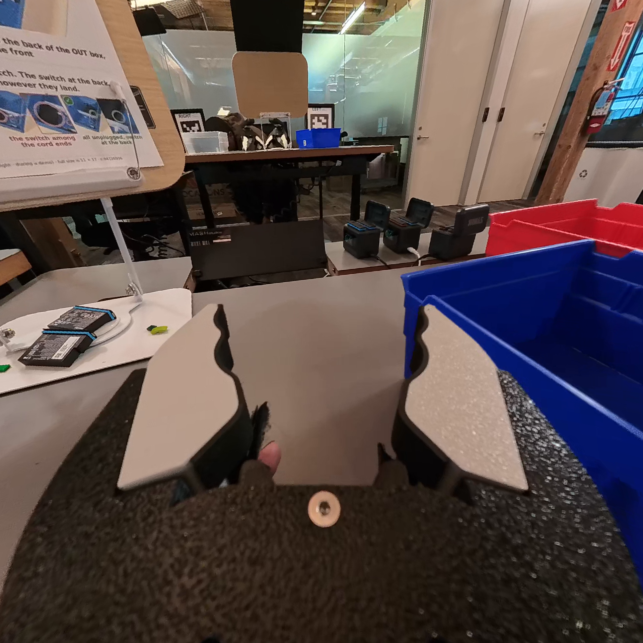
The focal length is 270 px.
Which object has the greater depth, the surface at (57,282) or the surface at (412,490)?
The surface at (57,282) is further.

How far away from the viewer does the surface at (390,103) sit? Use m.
3.35 m, roughly.

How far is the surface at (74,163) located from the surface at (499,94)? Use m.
Approximately 4.95 m.

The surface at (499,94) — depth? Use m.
I'd say 3.48 m.

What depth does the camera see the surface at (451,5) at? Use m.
About 2.96 m from the camera.

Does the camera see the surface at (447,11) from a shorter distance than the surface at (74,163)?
No

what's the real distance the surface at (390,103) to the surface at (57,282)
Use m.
4.12 m or so.

